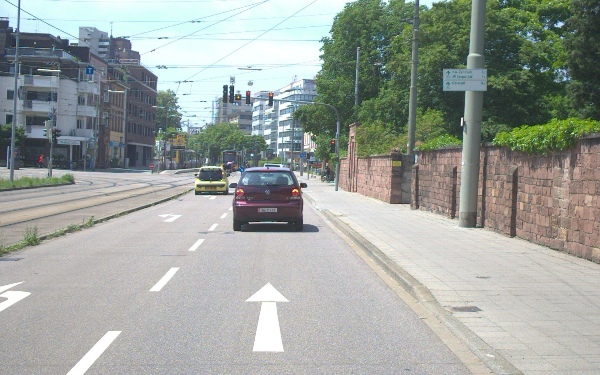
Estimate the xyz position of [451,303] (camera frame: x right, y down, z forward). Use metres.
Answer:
(1.65, 1.28, 11.56)

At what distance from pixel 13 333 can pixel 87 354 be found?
1315 mm

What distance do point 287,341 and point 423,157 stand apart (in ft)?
108

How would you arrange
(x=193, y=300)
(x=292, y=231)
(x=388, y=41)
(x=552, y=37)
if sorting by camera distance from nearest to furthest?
(x=193, y=300) → (x=292, y=231) → (x=552, y=37) → (x=388, y=41)

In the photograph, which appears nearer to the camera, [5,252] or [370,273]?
[370,273]

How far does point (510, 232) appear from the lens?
74.4 feet

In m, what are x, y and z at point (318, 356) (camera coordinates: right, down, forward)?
(0.17, 1.39, 8.66)

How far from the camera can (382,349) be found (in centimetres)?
894

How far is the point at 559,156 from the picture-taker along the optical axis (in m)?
19.0

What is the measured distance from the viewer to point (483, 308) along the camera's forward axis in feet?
37.2

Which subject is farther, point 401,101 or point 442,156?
point 401,101

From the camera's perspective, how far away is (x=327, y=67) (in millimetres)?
79782

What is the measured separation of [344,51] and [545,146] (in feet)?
197

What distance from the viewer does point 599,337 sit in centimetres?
933

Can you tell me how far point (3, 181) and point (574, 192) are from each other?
3062cm

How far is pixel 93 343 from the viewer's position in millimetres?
9043

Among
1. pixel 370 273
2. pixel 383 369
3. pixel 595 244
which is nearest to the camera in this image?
pixel 383 369

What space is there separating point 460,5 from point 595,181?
5031cm

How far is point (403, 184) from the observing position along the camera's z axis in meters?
41.6

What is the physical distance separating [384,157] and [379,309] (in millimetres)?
37404

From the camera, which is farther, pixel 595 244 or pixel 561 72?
pixel 561 72

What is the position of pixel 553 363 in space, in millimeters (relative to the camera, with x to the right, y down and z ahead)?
(1952, 1366, 8180)

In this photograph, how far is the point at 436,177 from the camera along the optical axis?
3452 cm
